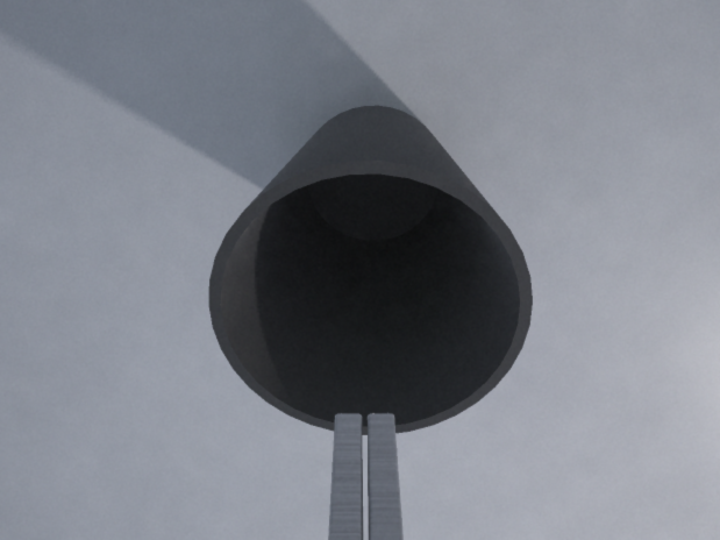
(1) How far must I push the gripper forward so the fingertips line up with the cup?
Solution: Estimated 12.8 cm.
(2) How far off is point 58,167 from the hand's fingertips?
Solution: About 19.9 cm from point 58,167.
(3) For a straight-on approach to point 56,38, what lateral and vertical repositioning does the gripper need first?
Solution: Go 10.7 cm left and 4.0 cm up.
(4) How far is point 199,453 from where the fingertips are?
Solution: Roughly 24.1 cm.
(5) Checking: how far is point 56,38 from my camera right now?
Solution: Looks like 21.5 cm.
